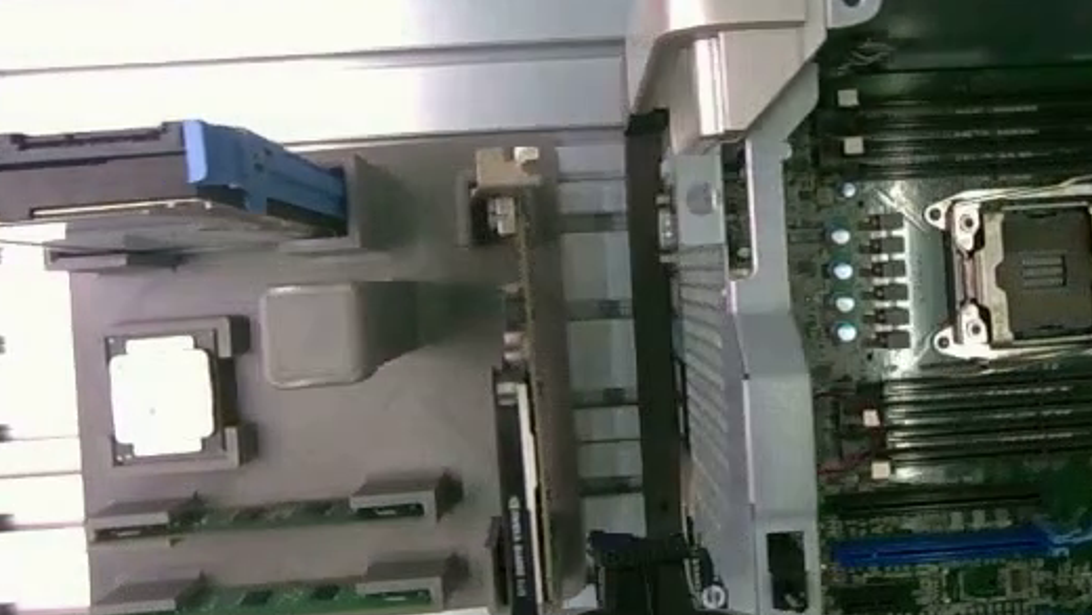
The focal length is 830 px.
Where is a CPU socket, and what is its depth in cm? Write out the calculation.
Pixel: (1044, 257)
Opposite edges: (1035, 187), (1049, 356)
Apparent span = sqrt((1049 - 1035)^2 + (356 - 187)^2) = 170 px
True span ≈ 7.4 cm
Distance = focal length * true span / apparent span = 830 * 7.4 / 170 = 36.1 cm
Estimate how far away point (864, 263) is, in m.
0.360
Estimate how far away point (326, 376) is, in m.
0.230
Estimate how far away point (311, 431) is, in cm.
36.4
